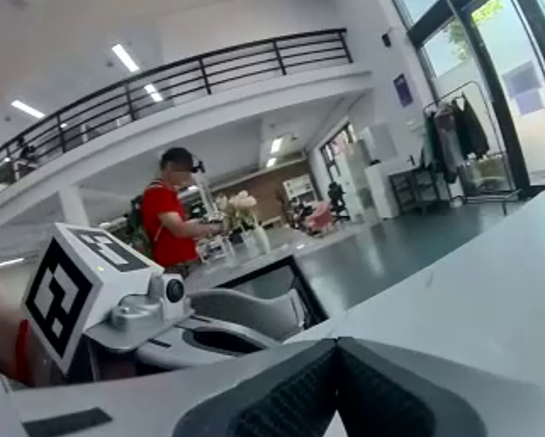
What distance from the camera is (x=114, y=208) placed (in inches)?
220.21

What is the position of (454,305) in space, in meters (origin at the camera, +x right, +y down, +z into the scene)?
(0.216, 0.110, 0.251)

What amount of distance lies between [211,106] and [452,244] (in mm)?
3747

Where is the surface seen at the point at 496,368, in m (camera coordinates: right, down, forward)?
(0.177, 0.130, 0.142)

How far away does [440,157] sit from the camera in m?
2.761

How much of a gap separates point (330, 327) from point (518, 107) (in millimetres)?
3283

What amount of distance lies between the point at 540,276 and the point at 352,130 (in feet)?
19.208

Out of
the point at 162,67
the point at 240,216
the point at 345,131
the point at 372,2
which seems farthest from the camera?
the point at 345,131

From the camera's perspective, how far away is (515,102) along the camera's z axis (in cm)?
186.2

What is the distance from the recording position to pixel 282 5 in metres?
4.200

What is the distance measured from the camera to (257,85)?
3840 mm

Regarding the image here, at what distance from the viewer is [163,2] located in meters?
3.996

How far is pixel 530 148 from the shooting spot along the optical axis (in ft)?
6.132

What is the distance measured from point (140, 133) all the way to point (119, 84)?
118.2 centimetres

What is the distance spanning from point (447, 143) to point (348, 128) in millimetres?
3222

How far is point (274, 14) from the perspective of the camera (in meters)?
4.187

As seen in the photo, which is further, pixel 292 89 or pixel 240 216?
pixel 292 89

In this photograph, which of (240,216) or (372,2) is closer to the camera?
(240,216)

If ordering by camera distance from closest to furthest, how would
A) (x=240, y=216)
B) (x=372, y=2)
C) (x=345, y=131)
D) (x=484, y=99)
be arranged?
1. (x=240, y=216)
2. (x=484, y=99)
3. (x=372, y=2)
4. (x=345, y=131)

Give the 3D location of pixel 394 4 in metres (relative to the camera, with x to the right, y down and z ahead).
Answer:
(1.706, -3.391, 2.958)

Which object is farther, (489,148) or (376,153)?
(376,153)

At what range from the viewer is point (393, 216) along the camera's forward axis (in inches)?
160.90

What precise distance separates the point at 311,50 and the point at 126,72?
360.6 centimetres
